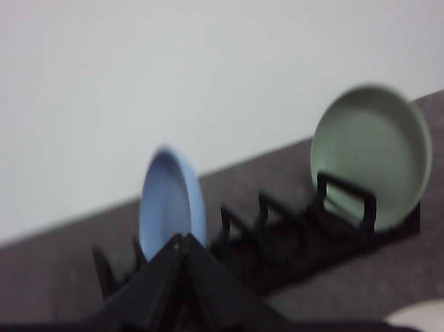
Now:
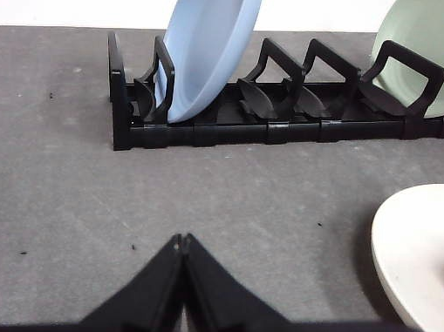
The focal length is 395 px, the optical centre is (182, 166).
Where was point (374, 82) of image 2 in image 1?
[325, 203]
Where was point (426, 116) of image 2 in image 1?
[376, 230]
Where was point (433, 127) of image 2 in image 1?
[387, 236]
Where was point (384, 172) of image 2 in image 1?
[359, 300]
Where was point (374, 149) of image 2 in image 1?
[345, 276]
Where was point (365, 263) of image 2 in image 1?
out of view
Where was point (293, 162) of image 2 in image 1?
hidden
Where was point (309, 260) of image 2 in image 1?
out of view
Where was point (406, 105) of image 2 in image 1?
[356, 225]
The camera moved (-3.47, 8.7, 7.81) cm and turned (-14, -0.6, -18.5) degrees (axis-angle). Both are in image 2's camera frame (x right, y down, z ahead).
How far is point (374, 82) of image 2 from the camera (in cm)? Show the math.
In image 1: (325, 203)
Lens distortion: small
With the camera's turn undone = (325, 203) rotated by (14, 0.6, 18.5) degrees = (325, 152)
Parallax in y = 152 - 82 = 70 px
Pixels from centre = 152 - 166 = -14 px
Depth = (focal length * move down - pixels from centre * move ahead) / parallax = (395 * 8.7 - (-14) * 7.81) / 70 = (3436.5 - (-109.34)) / 70 = 3545.84 / 70 = 50.7 cm
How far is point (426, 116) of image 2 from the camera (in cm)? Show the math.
In image 1: (376, 230)
Lens distortion: small
With the camera's turn undone = (376, 230) rotated by (14, 0.6, 18.5) degrees = (361, 192)
Parallax in y = 192 - 116 = 76 px
Pixels from centre = 192 - 166 = 26 px
Depth = (focal length * move down - pixels from centre * move ahead) / parallax = (395 * 8.7 - 26 * 7.81) / 76 = (3436.5 - 203.06) / 76 = 3233.44 / 76 = 42.5 cm
